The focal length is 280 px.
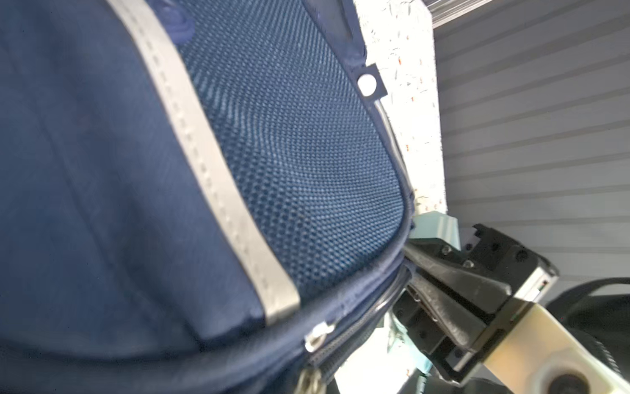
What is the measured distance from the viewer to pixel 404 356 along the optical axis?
472 mm

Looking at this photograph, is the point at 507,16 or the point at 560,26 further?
the point at 507,16

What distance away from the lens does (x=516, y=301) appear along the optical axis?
172 mm

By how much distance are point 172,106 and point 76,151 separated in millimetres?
20

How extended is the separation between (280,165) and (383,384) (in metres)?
0.44

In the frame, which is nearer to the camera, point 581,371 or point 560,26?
point 581,371

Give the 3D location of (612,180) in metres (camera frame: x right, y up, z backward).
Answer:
(0.570, 0.028, -0.566)

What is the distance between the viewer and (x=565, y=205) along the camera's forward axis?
610 millimetres

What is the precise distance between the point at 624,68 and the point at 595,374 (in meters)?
0.68

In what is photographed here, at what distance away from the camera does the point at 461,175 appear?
0.74 meters

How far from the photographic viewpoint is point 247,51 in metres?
0.10

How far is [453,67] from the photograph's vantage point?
2.441ft

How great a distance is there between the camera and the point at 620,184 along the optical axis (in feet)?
1.84

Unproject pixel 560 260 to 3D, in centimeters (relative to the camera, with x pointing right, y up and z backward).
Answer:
(52.3, -12.8, -61.5)

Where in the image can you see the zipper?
(316, 337)

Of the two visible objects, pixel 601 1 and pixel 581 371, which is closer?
pixel 581 371

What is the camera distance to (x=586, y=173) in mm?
590

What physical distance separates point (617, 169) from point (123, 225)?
2.613 feet
